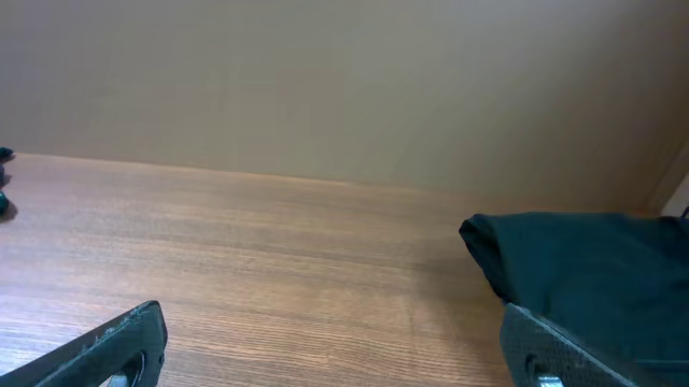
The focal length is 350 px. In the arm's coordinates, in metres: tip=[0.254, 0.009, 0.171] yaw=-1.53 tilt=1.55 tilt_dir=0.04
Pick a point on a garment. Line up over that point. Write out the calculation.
Garment: pixel (589, 268)
Where the gripper would land: below the image
Error right in the image ≈ 0.210 m
Error up in the image ≈ 0.162 m
Image right, in the arm's axes = (cos(yaw), sin(yaw)) = (cos(-1.53), sin(-1.53)) = (0.041, -0.999)
Image up, in the arm's axes = (-sin(yaw), cos(yaw)) = (0.999, 0.041)
Move = error right × image right + error up × image up = 0.210 × (0.041, -0.999) + 0.162 × (0.999, 0.041) = (0.170, -0.203) m
Goal = tip + move = (0.254, 0.009) + (0.170, -0.203) = (0.424, -0.194) m
Distance to move = √(0.170² + (-0.203)²) = 0.265 m
Already lined up (within 0.02 m)? 0.265 ≥ 0.02, so no
